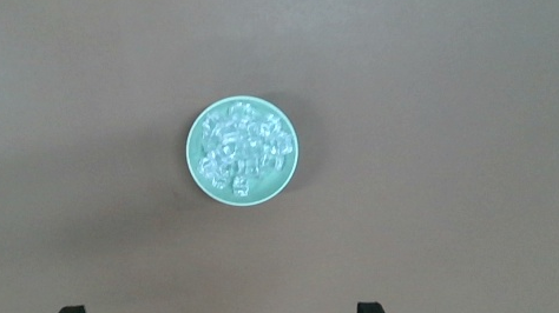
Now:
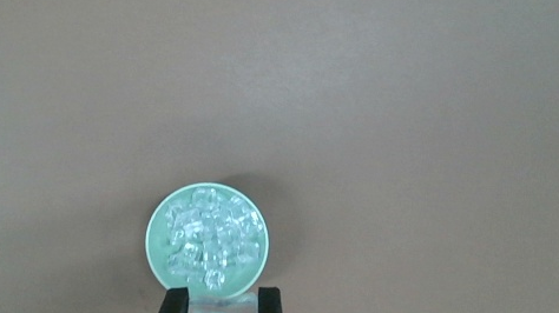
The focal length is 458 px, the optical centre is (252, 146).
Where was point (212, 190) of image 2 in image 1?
[248, 104]
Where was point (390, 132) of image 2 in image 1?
[417, 62]
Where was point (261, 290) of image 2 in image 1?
on the gripper
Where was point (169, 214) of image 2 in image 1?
[206, 124]
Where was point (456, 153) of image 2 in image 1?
[475, 87]
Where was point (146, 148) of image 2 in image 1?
[188, 62]
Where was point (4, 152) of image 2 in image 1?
[54, 57]
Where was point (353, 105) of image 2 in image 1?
[384, 34]
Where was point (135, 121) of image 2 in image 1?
[178, 36]
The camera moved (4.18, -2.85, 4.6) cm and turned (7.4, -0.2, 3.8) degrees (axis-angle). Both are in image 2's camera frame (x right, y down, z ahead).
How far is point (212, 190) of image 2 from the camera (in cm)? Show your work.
In image 1: (248, 104)
Lens distortion: small
With the camera's turn undone = (248, 104) rotated by (-7.4, 0.2, -3.8) degrees = (249, 164)
Shift in x = 249 - 212 = 37 px
Pixels from centre = 249 - 252 = -3 px
Depth = (focal length * move right - pixels from centre * move ahead) / shift = (458 * 4.18 - (-3) * 4.6) / 37 = (1914.44 - (-13.8)) / 37 = 1928.24 / 37 = 52.1 cm
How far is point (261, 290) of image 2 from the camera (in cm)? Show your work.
In image 1: it moves with the camera, so can't triangulate
Depth by eye ~ 15.4 cm
